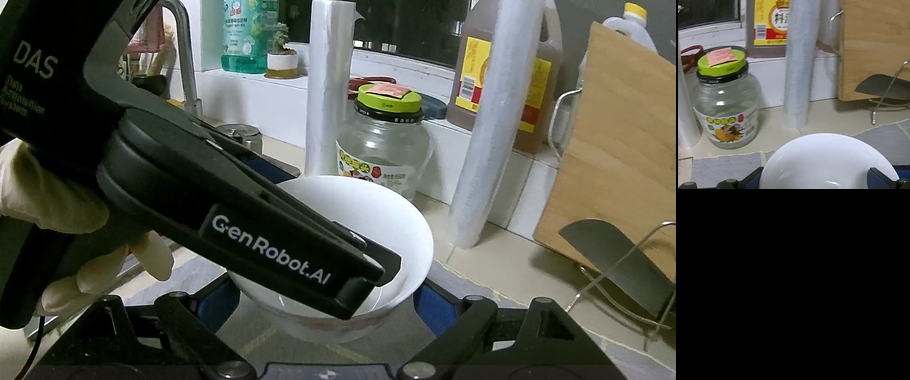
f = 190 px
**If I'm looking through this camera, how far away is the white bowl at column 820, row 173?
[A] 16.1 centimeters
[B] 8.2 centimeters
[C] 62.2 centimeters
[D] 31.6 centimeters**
A

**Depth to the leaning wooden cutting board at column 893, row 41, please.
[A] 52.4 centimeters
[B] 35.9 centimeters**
B

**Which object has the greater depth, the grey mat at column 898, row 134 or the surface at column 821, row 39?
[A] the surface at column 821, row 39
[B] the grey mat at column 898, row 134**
A

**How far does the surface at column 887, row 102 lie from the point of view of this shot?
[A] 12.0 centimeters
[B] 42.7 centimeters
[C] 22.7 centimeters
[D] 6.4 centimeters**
B

